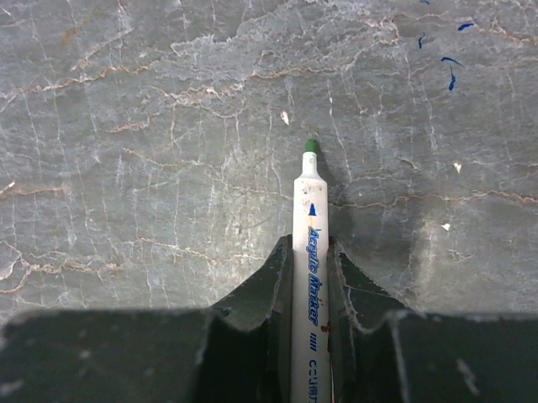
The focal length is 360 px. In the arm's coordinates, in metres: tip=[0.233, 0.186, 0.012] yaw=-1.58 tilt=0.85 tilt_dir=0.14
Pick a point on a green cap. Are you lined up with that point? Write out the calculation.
Green cap: at (311, 144)
Spot straight below the gripper: (312, 243)
Offset right in the image ≈ 0.000 m
Offset up in the image ≈ 0.041 m
Image right, in the arm's axes = (cos(yaw), sin(yaw)) = (cos(-1.58), sin(-1.58)) = (-0.009, -1.000)
Image up, in the arm's axes = (-sin(yaw), cos(yaw)) = (1.000, -0.009)
Move = offset right * image right + offset up * image up = 0.000 * (-0.009, -1.000) + 0.041 * (1.000, -0.009) = (0.041, 0.000) m
New position = tip + move = (0.233, 0.186) + (0.041, 0.000) = (0.274, 0.186) m
Length of the move = sqrt(0.041^2 + 0.000^2) = 0.041 m
Lined up (within 0.02 m)? 0.041 >= 0.02, so no
